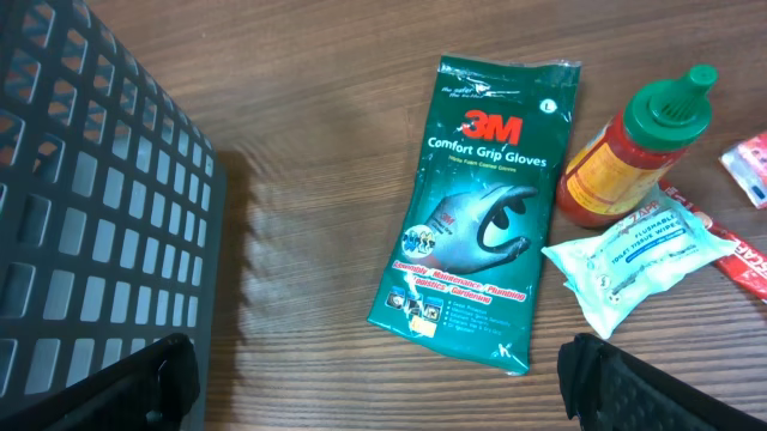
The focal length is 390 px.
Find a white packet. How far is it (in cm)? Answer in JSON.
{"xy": [621, 265], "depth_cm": 30.5}
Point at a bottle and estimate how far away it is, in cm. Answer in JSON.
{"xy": [642, 141], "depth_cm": 22.5}
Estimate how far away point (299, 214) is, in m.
0.408
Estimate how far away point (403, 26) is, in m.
0.458
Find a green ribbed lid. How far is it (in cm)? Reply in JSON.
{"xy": [666, 115], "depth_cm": 21.2}
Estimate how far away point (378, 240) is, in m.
0.384
